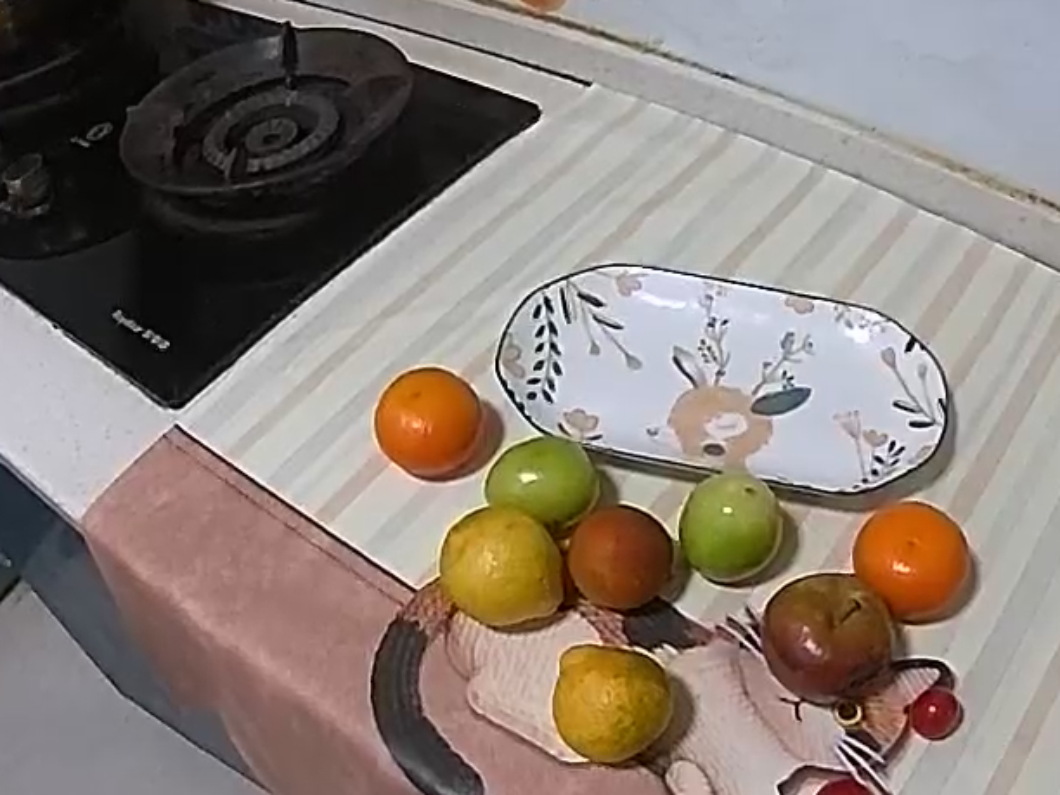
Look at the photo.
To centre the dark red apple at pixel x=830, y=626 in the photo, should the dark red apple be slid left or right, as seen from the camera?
left

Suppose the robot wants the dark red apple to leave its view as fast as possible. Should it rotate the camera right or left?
left

